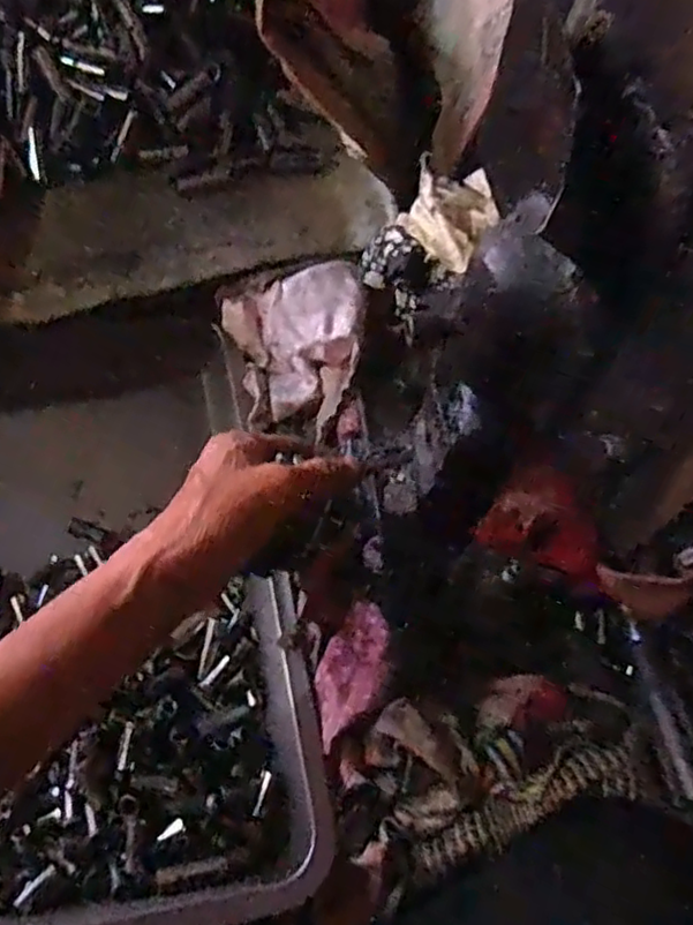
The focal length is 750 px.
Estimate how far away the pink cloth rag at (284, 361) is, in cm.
48.1
